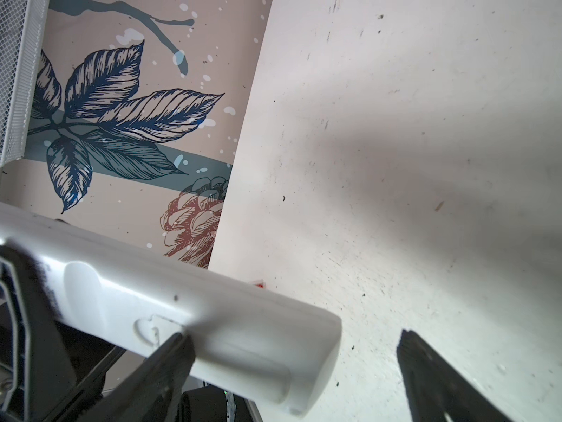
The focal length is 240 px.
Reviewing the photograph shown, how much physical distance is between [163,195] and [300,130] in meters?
0.368

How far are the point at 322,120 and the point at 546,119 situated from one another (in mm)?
196

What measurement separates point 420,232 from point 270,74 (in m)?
0.377

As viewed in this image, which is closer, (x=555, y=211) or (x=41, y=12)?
(x=555, y=211)

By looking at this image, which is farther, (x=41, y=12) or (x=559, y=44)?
(x=41, y=12)

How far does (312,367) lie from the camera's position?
8.1 centimetres

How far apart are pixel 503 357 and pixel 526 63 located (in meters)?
0.157

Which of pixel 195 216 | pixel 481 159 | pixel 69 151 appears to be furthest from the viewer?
pixel 195 216

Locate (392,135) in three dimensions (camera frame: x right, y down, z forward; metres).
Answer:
(0.097, -0.061, 0.198)

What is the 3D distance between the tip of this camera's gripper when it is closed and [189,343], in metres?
0.040

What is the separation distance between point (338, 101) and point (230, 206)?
0.301 m

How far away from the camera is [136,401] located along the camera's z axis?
0.219ft

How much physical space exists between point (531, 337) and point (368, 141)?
167mm

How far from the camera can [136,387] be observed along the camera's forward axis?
69mm

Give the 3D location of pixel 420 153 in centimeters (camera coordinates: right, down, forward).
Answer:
(10.8, -4.2, 17.5)

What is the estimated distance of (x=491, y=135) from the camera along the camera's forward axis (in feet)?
0.455

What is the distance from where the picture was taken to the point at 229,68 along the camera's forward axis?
0.536m

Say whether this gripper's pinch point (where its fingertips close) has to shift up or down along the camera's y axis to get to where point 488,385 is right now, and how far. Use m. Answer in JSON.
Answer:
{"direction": "down", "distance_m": 0.041}

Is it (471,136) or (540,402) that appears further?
(471,136)

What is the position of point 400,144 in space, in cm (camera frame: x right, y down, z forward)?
(10.0, -5.2, 19.0)

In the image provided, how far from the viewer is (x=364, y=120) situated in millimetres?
226

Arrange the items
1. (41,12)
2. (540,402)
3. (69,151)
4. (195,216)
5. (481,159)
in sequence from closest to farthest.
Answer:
(540,402)
(481,159)
(41,12)
(69,151)
(195,216)

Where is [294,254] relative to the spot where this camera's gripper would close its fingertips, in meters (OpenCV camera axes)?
(0.013, 0.000, 0.194)

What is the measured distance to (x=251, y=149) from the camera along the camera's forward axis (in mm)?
450

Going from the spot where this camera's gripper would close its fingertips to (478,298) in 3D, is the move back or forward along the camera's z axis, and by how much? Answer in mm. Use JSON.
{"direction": "forward", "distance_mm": 38}

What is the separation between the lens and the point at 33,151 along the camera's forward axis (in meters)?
0.430

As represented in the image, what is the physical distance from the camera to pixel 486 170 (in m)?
0.138
